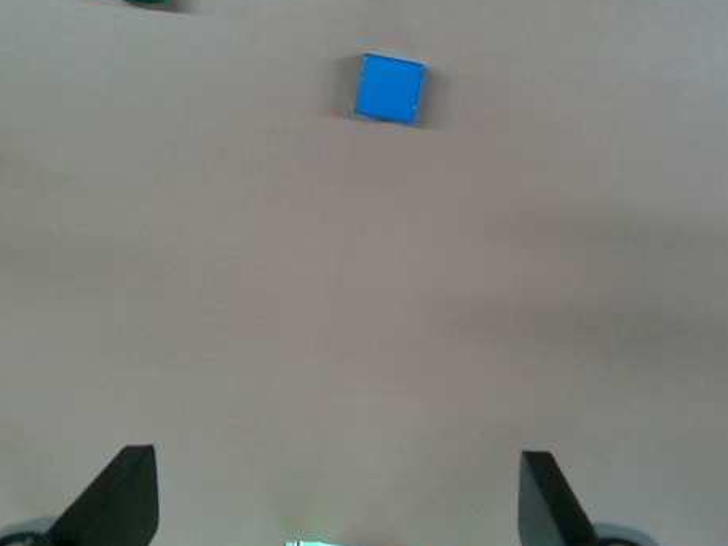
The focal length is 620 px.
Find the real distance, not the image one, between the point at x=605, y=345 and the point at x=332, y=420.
roughly 298 mm
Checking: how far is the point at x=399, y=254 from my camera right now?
Its depth is about 608 mm.
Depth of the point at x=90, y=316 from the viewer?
I'd say 648 mm.
